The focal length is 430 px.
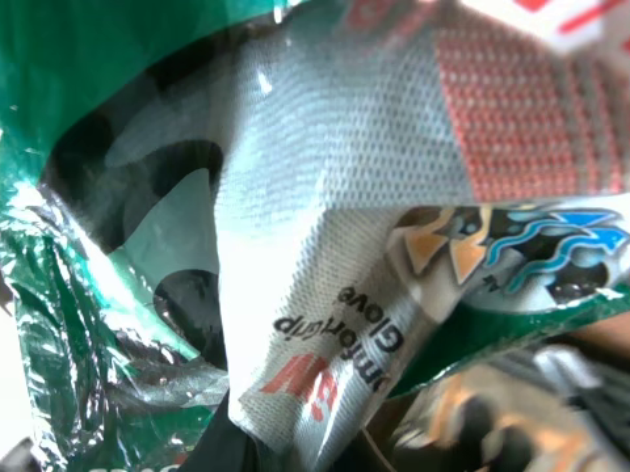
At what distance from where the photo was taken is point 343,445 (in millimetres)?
61

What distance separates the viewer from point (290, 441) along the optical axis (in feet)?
0.210

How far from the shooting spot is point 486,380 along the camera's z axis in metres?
0.358

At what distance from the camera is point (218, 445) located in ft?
0.199

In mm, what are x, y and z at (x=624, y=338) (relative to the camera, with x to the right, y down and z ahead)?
(216, 72, 310)

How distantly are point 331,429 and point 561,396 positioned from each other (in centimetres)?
34.0

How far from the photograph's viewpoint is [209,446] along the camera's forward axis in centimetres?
6.0

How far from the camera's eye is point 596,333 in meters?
0.319

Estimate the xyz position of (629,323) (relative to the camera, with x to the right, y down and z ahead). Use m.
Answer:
(0.212, 0.059, 0.300)

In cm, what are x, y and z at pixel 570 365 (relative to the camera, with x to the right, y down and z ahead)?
(19.3, 9.8, 33.4)

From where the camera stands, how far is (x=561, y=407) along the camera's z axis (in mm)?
333

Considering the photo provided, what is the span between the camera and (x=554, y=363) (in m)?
0.338

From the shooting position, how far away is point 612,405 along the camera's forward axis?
31.6cm
